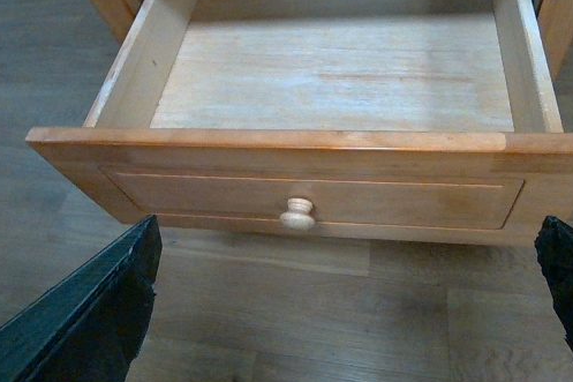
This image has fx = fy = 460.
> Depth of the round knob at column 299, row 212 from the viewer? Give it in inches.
I'd estimate 13.2 in.
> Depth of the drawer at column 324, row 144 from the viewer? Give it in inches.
I'd estimate 11.1 in.
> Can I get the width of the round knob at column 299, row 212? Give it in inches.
0.8 in or so.
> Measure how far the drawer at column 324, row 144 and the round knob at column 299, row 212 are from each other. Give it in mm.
Just about 76 mm.
